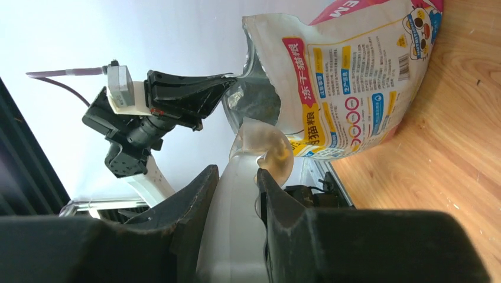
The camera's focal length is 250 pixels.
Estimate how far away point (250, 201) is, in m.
0.114
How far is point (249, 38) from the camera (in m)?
0.297
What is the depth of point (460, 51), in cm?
31.6
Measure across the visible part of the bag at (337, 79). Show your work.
True span ≈ 25.6 cm
Opposite edges: (241, 79), (422, 79)
Apparent span = 422 − 241 = 181 px
